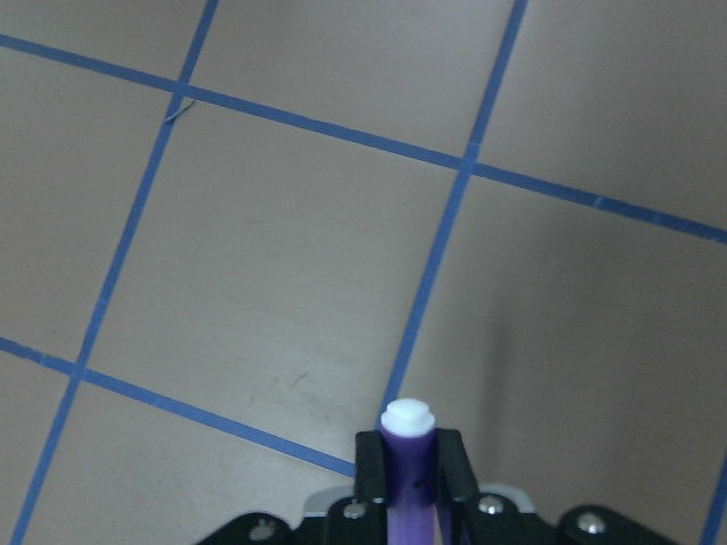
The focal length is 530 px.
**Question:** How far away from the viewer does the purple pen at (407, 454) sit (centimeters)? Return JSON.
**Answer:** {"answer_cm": 14.6}

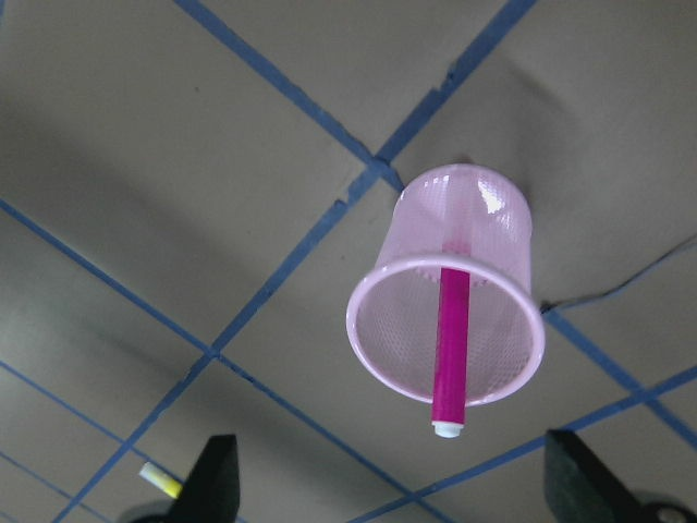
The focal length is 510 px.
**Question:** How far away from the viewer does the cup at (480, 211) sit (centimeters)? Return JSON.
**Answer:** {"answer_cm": 24.5}

